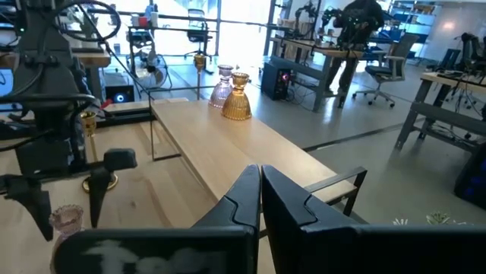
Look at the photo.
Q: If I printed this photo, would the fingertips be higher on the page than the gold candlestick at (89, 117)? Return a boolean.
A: False.
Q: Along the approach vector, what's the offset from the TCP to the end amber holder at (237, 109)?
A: 419 mm from the fingertips.
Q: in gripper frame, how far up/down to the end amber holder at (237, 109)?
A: It's 80 mm down in the gripper's frame.
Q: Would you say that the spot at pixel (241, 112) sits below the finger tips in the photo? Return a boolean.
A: False.
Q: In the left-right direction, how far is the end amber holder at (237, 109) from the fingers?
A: Around 20 mm to the left.
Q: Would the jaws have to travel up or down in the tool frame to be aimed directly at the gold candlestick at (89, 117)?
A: Go down.
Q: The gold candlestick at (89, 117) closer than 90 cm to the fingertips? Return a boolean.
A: true
